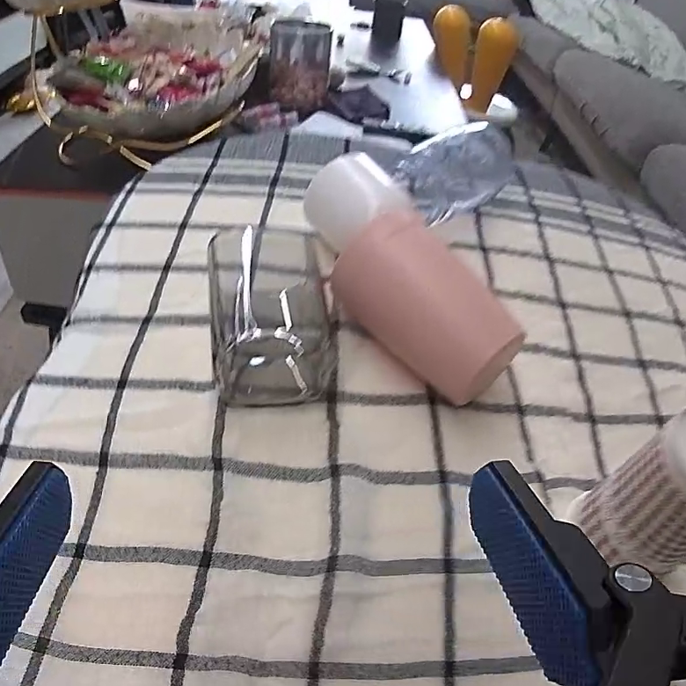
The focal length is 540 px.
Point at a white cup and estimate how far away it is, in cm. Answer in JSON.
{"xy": [352, 189], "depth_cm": 36.2}
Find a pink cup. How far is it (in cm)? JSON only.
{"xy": [396, 280], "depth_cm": 29.3}
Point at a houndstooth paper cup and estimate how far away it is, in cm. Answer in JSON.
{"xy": [650, 514], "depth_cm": 17.9}
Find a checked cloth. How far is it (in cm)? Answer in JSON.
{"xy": [268, 653], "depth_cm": 19.8}
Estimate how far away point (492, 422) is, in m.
0.293
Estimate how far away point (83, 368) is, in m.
0.310
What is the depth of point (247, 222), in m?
0.423
